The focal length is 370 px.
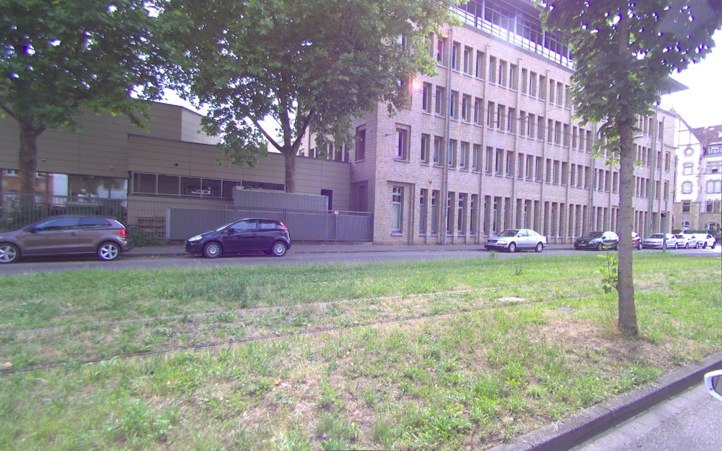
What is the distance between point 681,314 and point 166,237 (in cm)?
1787

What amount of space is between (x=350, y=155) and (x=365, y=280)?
57.5 feet

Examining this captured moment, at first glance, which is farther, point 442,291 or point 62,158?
point 62,158

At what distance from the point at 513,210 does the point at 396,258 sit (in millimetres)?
19759

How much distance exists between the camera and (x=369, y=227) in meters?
22.6

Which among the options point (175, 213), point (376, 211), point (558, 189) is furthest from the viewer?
point (558, 189)

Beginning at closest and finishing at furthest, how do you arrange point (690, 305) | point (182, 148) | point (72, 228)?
point (690, 305)
point (72, 228)
point (182, 148)

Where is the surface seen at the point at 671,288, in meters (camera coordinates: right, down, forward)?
(7.68, 1.43, 9.23)

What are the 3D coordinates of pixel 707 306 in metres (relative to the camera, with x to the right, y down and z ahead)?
(6.38, 1.40, 6.87)

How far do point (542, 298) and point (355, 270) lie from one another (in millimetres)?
4700

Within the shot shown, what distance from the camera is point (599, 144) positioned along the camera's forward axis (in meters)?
4.76

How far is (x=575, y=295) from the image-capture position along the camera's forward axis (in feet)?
24.8

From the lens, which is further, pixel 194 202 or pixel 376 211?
pixel 376 211

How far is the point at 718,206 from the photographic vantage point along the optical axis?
68.4 metres

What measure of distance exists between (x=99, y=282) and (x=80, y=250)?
5.89m

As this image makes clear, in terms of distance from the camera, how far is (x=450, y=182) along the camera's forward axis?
85.1 feet

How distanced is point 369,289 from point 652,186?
163 feet

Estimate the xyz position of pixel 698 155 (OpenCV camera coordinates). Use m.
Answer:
(63.85, -13.41, 70.57)

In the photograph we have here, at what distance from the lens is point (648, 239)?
1333 inches

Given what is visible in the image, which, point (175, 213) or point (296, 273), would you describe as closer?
point (296, 273)

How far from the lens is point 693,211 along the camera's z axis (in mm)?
70497

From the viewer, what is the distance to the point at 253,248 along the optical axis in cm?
1455

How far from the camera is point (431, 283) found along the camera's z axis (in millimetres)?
8359
